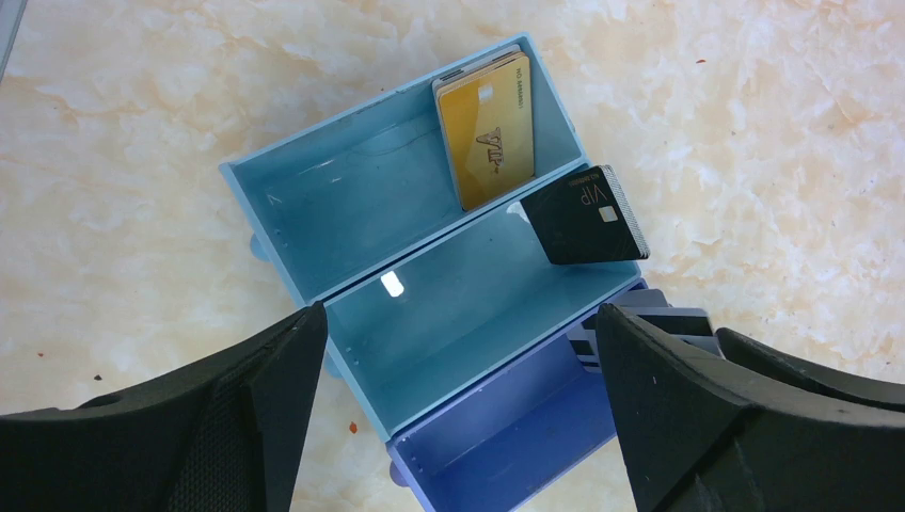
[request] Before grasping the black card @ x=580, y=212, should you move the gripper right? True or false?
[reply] true
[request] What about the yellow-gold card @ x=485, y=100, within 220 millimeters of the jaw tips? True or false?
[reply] true
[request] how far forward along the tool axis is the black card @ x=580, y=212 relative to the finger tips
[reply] about 106 millimeters
